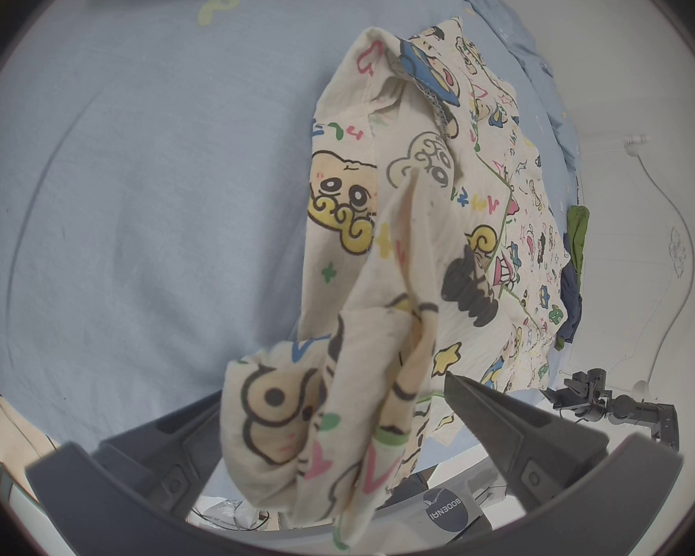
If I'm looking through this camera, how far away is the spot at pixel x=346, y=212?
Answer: Approx. 0.084 meters.
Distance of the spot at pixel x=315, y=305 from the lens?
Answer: Approx. 0.088 meters.
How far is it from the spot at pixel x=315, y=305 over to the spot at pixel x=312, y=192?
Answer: Approx. 0.048 meters.
